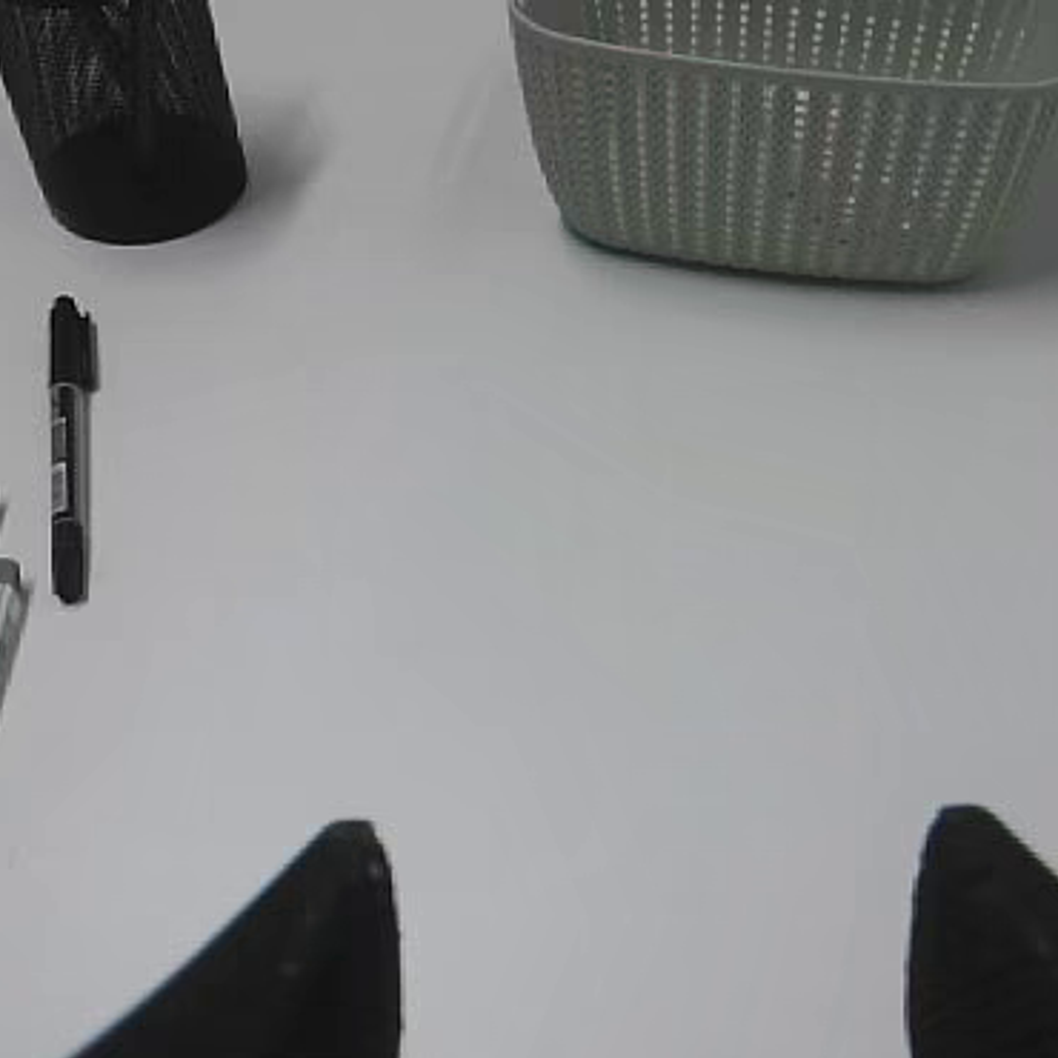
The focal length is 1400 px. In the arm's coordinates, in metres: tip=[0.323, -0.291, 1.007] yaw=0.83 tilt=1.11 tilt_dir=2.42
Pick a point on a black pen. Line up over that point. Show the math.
Black pen: pixel (72, 330)
Where the gripper would land: below the image
Error right in the image ≈ -0.205 m
Error up in the image ≈ 0.340 m
Image right, in the arm's axes = (cos(yaw), sin(yaw)) = (cos(0.83), sin(0.83)) = (0.675, 0.738)
Image up, in the arm's axes = (-sin(yaw), cos(yaw)) = (-0.738, 0.675)
Move = error right × image right + error up × image up = -0.205 × (0.675, 0.738) + 0.340 × (-0.738, 0.675) = (-0.389, 0.078) m
Target = tip + move = (0.323, -0.291) + (-0.389, 0.078) = (-0.066, -0.213) m
Length of the move = √((-0.389)² + 0.078²) = 0.397 m
Lined up to begin with (within 0.02 m)? 0.397 ≥ 0.02, so no
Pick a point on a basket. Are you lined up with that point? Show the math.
Basket: pixel (859, 141)
Where the gripper would land: below the image
Error right in the image ≈ 0.069 m
Error up in the image ≈ 0.375 m
Image right, in the arm's axes = (cos(yaw), sin(yaw)) = (cos(0.83), sin(0.83)) = (0.675, 0.738)
Image up, in the arm's axes = (-sin(yaw), cos(yaw)) = (-0.738, 0.675)
Move = error right × image right + error up × image up = 0.069 × (0.675, 0.738) + 0.375 × (-0.738, 0.675) = (-0.230, 0.304) m
Target = tip + move = (0.323, -0.291) + (-0.230, 0.304) = (0.093, 0.013) m
Length of the move = √((-0.230)² + 0.304²) = 0.381 m
Lined up (within 0.02 m)? 0.381 ≥ 0.02, so no
